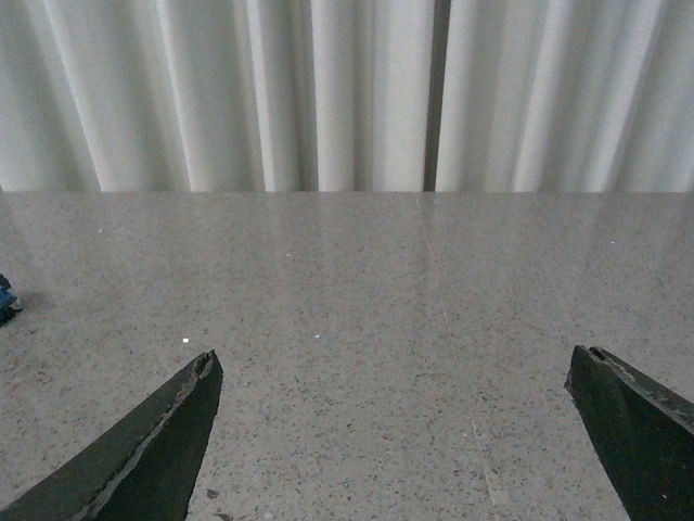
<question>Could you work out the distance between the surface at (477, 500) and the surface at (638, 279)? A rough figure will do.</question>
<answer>32 cm.</answer>
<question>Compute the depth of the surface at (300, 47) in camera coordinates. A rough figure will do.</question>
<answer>59 cm.</answer>
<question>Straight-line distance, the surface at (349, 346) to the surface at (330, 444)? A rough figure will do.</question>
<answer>9 cm.</answer>
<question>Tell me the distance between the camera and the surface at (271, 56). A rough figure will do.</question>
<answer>58 cm.</answer>
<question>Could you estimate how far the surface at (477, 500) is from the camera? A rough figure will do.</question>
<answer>23 cm.</answer>
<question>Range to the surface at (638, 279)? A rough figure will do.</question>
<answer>43 cm.</answer>
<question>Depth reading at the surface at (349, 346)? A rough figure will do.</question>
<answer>35 cm.</answer>
